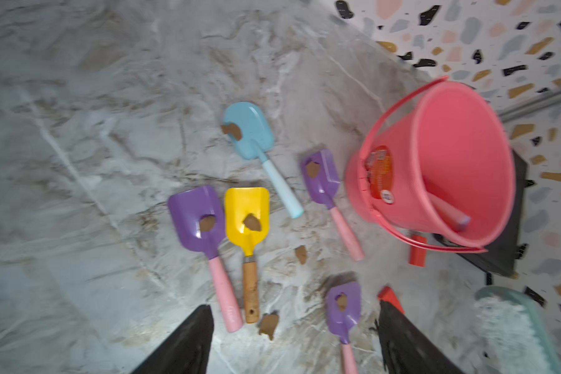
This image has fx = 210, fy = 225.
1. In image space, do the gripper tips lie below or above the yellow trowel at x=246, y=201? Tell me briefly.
In the picture, the gripper tips are below the yellow trowel at x=246, y=201.
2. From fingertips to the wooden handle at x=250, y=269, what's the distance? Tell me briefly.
Estimated at 24.2 cm.
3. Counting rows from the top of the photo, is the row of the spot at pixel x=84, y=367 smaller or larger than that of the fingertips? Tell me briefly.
The row number is larger for the spot at pixel x=84, y=367.
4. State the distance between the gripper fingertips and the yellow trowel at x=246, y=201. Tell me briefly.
Around 25.4 cm to the yellow trowel at x=246, y=201.
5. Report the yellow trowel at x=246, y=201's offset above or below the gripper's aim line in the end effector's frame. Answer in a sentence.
The up/down move of the end effector in its own frame that lines it up with the yellow trowel at x=246, y=201 is 7.2 cm down.
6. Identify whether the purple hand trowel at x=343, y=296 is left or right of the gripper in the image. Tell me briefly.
Right, I think.
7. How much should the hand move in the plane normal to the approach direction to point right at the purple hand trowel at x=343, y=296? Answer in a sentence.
Move 8.6 cm to the right and 23.4 cm down.
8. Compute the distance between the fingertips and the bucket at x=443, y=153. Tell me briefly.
approx 41.3 cm
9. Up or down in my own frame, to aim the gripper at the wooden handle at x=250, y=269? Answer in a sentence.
In the tool frame, the vertical direction toward the wooden handle at x=250, y=269 is down.
